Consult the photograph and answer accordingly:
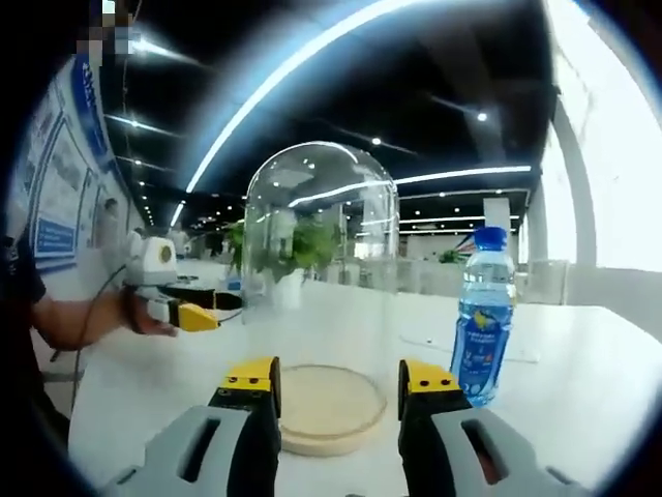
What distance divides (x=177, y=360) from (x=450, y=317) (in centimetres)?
68.6

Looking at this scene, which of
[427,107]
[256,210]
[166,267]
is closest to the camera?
[256,210]

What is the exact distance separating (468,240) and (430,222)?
0.999 m

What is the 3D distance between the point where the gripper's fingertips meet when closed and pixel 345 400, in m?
0.125

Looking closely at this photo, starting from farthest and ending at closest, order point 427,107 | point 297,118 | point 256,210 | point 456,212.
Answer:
point 456,212
point 297,118
point 427,107
point 256,210

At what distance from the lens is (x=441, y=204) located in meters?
4.604

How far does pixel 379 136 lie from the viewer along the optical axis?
2.797 m

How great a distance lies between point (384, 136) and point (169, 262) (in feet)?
10.479

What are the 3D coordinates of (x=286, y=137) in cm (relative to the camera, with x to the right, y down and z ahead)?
(-79.1, -175.9, 291.1)

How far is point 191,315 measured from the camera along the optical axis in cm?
17.1

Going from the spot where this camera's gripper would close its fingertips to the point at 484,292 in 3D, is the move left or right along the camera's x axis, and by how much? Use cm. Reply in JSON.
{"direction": "right", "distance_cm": 13.4}

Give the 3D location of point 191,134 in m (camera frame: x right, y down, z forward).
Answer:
(-2.255, -1.836, 2.426)

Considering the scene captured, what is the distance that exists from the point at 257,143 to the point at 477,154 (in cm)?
354.2

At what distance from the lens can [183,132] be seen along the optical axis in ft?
7.641

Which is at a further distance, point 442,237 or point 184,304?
point 442,237

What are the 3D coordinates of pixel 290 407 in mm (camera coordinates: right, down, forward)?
(-49, 158, 179)

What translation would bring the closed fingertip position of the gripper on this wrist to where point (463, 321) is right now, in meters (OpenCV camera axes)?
(0.121, 0.017, 0.067)

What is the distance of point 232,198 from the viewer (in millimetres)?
4545

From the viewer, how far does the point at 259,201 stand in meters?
0.167

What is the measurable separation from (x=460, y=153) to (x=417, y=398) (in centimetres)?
373.0

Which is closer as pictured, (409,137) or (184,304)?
(184,304)

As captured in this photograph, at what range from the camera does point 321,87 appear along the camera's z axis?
1971 mm

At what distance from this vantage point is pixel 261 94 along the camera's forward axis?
6.370 ft

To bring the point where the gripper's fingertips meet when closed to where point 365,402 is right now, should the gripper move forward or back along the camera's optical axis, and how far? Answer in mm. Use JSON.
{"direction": "forward", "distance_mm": 65}

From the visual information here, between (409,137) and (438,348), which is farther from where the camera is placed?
(409,137)

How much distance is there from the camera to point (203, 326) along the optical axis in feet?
0.566

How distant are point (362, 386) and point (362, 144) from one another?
11.087 feet
